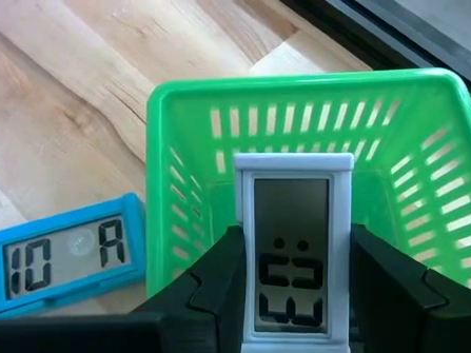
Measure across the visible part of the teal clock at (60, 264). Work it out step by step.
True span: about 3.5 cm
Edges: (48, 217), (70, 300)
Span in pixels = sqrt((70 - 48)^2 + (300 - 217)^2) = 86 px
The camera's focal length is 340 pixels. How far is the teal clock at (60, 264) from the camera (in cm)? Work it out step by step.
Depth = focal length * true span / span in pixels = 340 * 3.5 / 86 = 13.8 cm
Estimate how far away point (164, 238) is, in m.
0.102
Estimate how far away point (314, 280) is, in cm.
10.5
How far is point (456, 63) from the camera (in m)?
0.184
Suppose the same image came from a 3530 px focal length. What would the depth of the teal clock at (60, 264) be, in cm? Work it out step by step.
Depth = focal length * true span / span in pixels = 3530 * 3.5 / 86 = 143.7 cm
